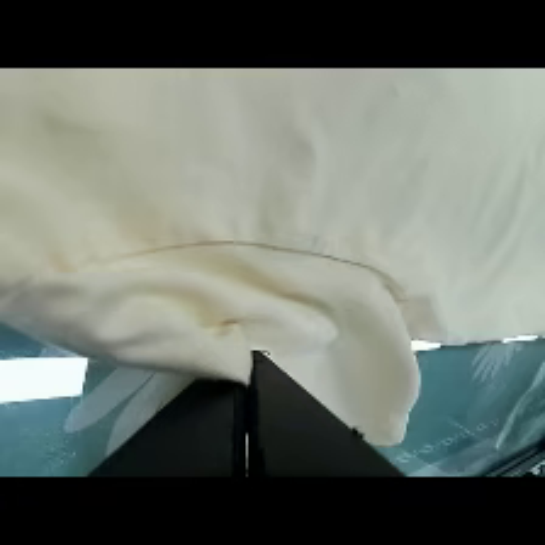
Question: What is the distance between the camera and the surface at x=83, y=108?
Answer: The surface at x=83, y=108 sits about 5.7 in away.

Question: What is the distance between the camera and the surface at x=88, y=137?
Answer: The surface at x=88, y=137 sits about 5.9 in away.

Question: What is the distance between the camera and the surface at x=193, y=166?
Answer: The surface at x=193, y=166 sits about 6.8 in away.

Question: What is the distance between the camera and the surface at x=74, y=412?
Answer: The surface at x=74, y=412 sits about 7.0 in away.

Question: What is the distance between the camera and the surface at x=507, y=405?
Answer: The surface at x=507, y=405 sits about 20.5 in away.

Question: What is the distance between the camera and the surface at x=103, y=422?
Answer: The surface at x=103, y=422 sits about 7.4 in away.

